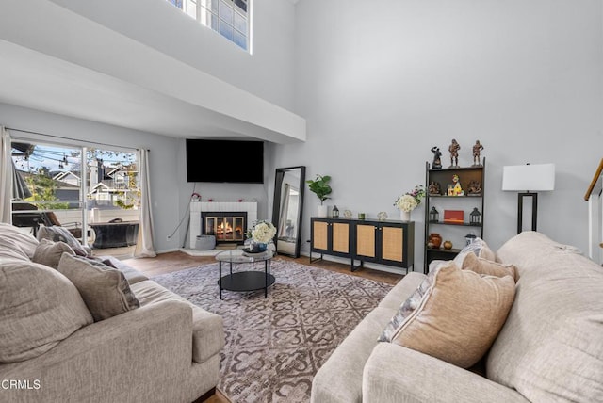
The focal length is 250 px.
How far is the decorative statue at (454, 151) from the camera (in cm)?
337.1
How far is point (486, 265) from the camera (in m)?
1.19
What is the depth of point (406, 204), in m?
3.65
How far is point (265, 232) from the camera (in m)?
3.12
